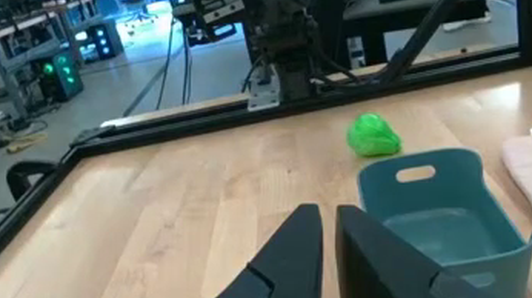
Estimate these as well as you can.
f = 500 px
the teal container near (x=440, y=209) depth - 17.3 inches
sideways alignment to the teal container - right: 4.9 inches
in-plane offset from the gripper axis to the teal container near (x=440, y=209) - right: 4.9 inches and down: 5.9 inches
